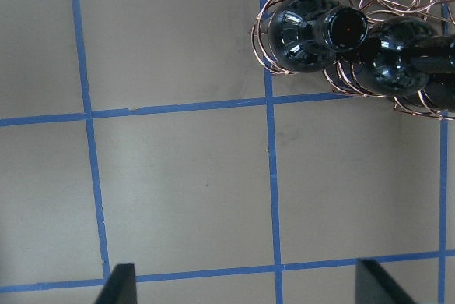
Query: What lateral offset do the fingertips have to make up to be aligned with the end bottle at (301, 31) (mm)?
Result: 58 mm to the right
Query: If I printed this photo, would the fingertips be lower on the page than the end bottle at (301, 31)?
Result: Yes
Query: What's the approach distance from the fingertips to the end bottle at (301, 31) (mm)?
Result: Approximately 149 mm
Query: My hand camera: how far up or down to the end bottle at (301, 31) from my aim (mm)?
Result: 131 mm up
